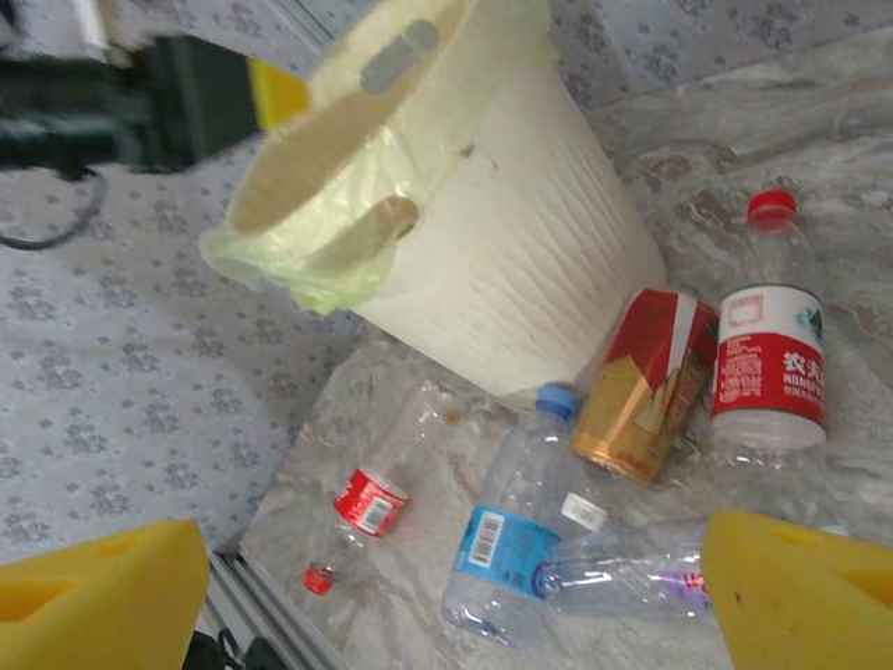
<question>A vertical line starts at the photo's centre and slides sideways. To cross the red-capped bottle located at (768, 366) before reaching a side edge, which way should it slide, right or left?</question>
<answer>Right.</answer>
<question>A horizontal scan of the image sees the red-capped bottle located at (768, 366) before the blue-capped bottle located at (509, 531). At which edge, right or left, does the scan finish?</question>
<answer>Left.</answer>
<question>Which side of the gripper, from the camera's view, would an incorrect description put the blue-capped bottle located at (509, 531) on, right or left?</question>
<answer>Left.</answer>
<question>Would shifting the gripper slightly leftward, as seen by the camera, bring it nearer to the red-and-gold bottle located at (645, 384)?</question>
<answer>No.</answer>
